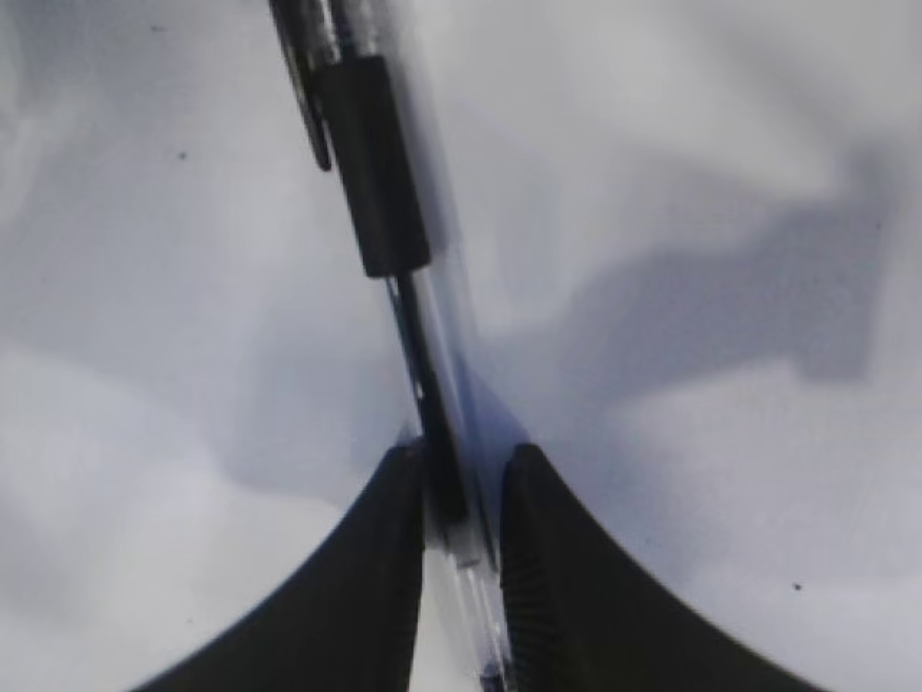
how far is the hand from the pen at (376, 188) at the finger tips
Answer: 1.9 in
